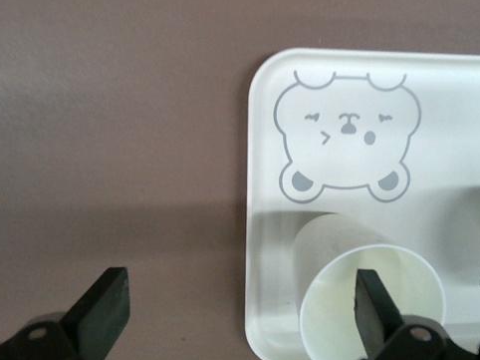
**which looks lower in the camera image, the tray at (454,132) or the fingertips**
the fingertips

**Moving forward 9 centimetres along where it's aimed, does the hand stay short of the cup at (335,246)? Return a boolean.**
false

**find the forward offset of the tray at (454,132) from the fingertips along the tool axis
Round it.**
approx. 11 centimetres

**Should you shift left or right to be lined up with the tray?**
right

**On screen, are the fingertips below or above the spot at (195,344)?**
above

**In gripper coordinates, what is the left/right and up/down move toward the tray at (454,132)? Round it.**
14 centimetres to the right and 6 centimetres up

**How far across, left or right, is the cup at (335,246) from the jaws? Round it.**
5 centimetres to the right

